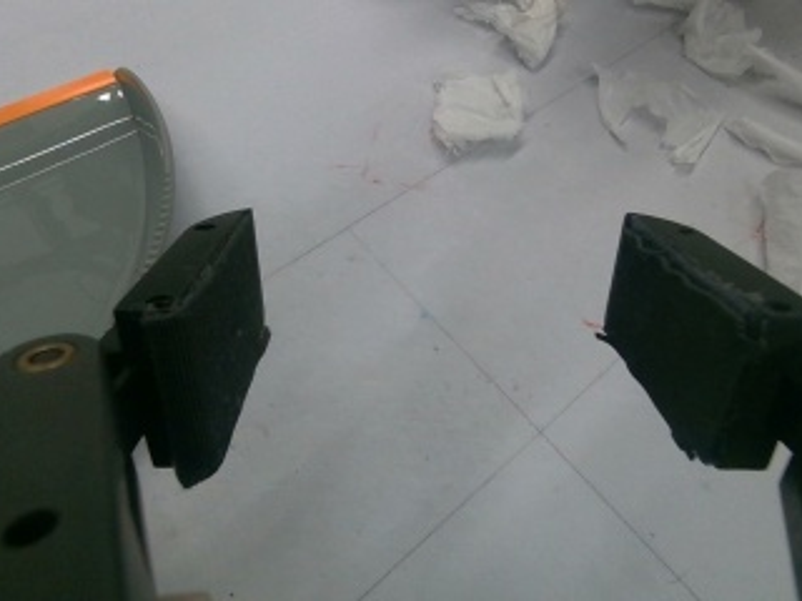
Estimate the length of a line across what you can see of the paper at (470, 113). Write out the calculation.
True span: about 3.7 cm
Edges: (433, 116), (523, 111)
Span in the image = sqrt((523 - 433)^2 + (116 - 111)^2) = 90 px
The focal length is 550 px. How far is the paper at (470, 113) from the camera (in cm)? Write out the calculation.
Distance = focal length * true span / span in the image = 550 * 3.7 / 90 = 22.6 cm
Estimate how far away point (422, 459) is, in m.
0.15
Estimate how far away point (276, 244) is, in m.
0.19
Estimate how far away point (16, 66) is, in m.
0.22
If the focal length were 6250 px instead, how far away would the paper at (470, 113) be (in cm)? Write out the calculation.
Distance = focal length * true span / span in the image = 6250 * 3.7 / 90 = 256.9 cm
